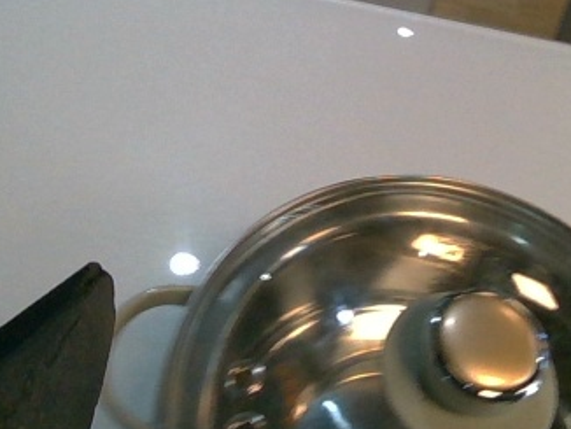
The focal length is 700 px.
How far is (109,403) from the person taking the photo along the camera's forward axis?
30.9 cm

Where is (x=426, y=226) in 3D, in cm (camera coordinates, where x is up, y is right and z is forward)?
(-0.6, 7.3, 36.2)

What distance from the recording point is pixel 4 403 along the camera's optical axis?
77 millimetres

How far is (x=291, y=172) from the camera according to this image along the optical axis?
1.843 feet

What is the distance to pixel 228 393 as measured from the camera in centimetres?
31.6

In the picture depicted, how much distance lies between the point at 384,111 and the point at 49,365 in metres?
0.55

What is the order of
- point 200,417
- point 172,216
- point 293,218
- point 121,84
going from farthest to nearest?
point 121,84 > point 172,216 > point 293,218 > point 200,417

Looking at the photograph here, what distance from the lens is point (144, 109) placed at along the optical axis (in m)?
0.59

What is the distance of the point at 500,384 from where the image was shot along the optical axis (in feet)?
0.80

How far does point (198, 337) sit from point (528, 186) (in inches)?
14.17

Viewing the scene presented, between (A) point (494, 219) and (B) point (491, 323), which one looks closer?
(B) point (491, 323)

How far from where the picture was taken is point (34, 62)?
618mm

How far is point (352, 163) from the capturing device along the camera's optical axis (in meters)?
0.57

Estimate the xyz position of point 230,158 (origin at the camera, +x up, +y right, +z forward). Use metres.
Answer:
(0.046, -0.044, 0.567)

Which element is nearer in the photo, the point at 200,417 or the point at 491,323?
the point at 491,323

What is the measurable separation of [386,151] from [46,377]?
1.694ft

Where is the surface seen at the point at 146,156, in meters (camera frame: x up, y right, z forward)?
(0.046, -0.109, 0.560)

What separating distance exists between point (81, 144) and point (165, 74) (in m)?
0.10

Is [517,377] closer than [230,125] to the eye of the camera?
Yes

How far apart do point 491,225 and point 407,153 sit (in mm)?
229

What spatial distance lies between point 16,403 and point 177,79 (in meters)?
0.56

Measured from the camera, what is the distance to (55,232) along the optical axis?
512mm

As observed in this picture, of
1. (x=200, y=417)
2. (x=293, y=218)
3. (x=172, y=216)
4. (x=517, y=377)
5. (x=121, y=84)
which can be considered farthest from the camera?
(x=121, y=84)
